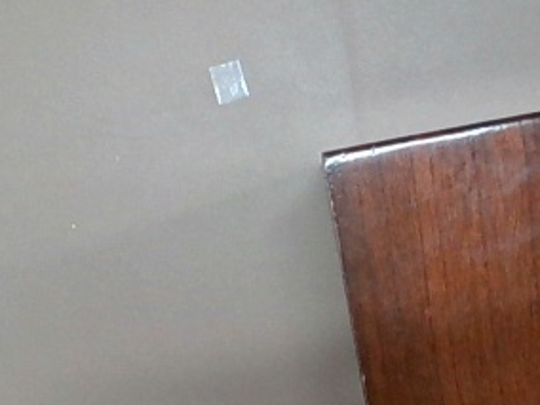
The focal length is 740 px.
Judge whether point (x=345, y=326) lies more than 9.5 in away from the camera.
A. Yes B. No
A.
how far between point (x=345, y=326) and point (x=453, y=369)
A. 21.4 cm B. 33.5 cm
A.
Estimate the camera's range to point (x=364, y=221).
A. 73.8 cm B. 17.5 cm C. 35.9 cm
C.
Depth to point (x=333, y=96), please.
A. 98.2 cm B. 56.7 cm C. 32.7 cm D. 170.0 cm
B.
